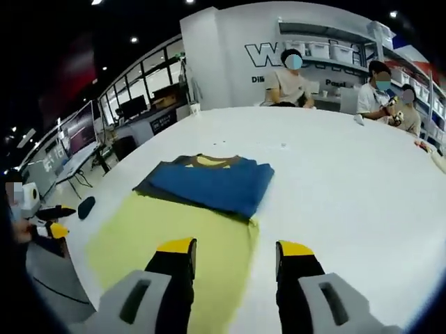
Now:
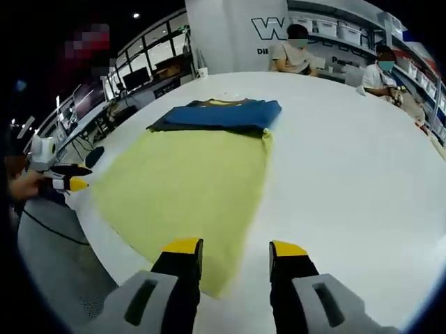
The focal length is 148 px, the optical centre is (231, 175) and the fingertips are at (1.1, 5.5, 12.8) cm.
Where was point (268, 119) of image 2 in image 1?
[257, 197]
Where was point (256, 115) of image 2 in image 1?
[244, 191]
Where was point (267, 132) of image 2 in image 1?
[253, 221]
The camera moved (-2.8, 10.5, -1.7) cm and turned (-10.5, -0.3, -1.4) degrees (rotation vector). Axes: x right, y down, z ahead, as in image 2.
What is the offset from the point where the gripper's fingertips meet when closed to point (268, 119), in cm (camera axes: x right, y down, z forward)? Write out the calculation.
Match in image 1: (257, 197)
Lens distortion: too large to triangulate
Estimated depth ~ 27.8 cm
Right of the camera ~ 7.6 cm
Down from the camera ~ -11.3 cm
Offset = (right, down, depth) - fingertips = (7.6, -11.3, 27.8) - (1.1, 5.5, 12.8) = (6.5, -16.8, 15.0) cm
Between the fingers? no
